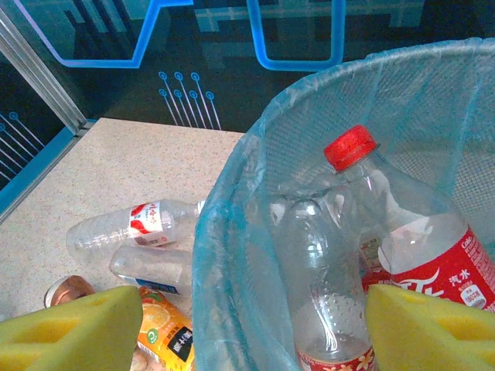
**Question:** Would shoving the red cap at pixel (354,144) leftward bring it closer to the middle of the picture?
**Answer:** yes

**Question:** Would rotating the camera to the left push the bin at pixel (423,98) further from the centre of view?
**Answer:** yes

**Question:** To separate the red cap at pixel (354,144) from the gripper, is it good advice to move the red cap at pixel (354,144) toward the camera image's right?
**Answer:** yes

